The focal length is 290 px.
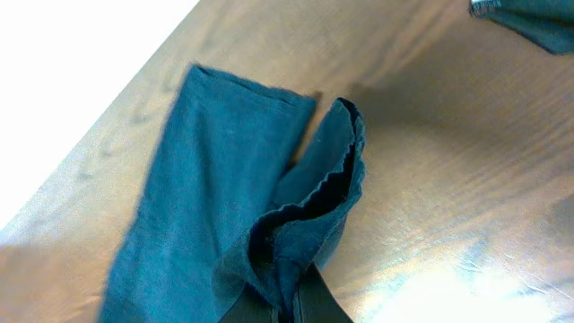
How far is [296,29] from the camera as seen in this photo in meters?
0.390

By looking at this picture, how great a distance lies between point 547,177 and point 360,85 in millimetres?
188

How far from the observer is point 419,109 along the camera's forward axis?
29.4 cm

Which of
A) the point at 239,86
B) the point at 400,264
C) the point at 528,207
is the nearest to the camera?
the point at 528,207

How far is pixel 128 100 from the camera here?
566mm

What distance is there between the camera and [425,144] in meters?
0.285

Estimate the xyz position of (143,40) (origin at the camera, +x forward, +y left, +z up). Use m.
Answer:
(0.525, 0.256, 0.217)

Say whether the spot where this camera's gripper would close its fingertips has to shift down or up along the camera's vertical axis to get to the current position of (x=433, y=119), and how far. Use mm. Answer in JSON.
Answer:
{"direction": "up", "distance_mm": 75}

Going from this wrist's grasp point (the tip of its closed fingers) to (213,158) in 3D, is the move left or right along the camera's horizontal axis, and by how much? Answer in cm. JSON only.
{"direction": "left", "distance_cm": 10.2}

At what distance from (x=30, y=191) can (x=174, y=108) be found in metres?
0.534

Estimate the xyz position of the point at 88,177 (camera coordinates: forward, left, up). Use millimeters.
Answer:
(594, 403, -35)

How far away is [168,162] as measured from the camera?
47.2 cm

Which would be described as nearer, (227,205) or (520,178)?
(520,178)

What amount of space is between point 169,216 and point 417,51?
404 mm

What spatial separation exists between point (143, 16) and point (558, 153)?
579 mm

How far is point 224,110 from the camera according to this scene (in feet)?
1.412

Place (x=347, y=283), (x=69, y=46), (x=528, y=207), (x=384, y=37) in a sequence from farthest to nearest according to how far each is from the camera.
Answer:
(x=69, y=46) → (x=384, y=37) → (x=347, y=283) → (x=528, y=207)

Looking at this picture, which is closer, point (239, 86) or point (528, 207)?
point (528, 207)

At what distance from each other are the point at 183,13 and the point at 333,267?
1.598ft

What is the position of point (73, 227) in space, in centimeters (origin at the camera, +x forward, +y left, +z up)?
(59.2, 43.3, -13.8)

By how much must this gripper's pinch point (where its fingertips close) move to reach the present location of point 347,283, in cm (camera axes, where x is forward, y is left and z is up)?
(20.6, -6.6, -9.3)

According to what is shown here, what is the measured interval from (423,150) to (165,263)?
15.24 inches

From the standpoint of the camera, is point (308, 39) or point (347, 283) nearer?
point (347, 283)

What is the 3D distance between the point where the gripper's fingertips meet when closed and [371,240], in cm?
22.5

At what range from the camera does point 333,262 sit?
312 mm

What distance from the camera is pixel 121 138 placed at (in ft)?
1.827

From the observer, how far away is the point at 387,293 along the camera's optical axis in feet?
0.919
